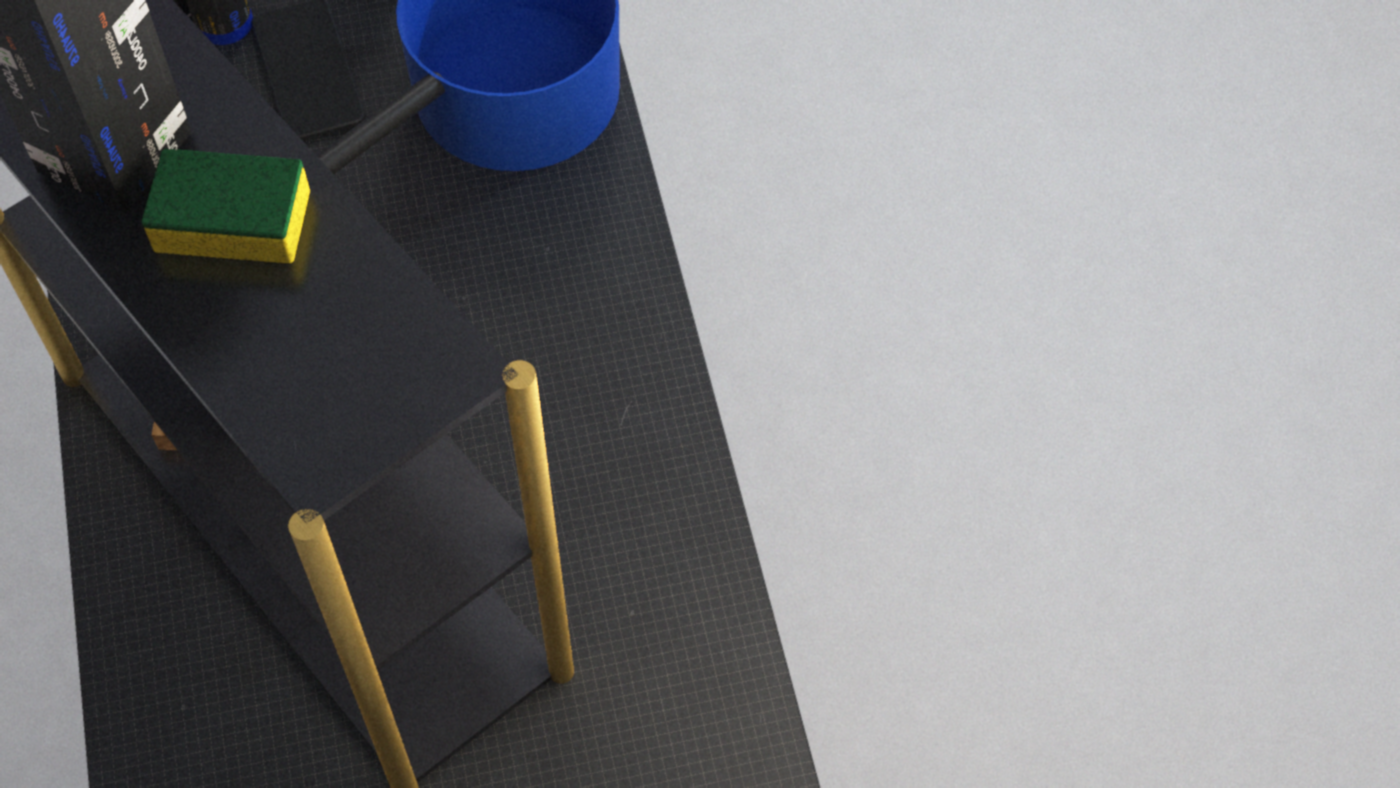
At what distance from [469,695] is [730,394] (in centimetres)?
114.3

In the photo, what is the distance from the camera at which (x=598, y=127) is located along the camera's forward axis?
1.86 metres

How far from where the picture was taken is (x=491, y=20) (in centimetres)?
194.0

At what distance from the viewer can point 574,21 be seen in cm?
194.0

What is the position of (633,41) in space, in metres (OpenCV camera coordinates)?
(-0.099, -0.524, 2.986)

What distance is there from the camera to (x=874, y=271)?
278.7 centimetres

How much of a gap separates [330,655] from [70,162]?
1.720 ft

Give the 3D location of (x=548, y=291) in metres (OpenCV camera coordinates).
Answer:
(-0.135, -0.091, 1.792)

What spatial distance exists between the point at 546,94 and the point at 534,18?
0.669 ft

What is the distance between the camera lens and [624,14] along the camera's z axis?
9.879 feet

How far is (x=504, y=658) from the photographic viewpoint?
1609 mm

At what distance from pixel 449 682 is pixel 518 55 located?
0.64m

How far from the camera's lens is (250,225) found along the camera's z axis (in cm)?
121.2

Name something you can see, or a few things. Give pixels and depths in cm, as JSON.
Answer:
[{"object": "sponge", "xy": [226, 205], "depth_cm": 121.9}]

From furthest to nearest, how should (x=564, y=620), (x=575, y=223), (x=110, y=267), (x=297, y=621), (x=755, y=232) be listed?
1. (x=755, y=232)
2. (x=575, y=223)
3. (x=297, y=621)
4. (x=564, y=620)
5. (x=110, y=267)

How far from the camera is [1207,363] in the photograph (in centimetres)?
271.8

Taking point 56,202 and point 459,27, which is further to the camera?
point 459,27

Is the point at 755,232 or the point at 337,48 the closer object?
the point at 337,48
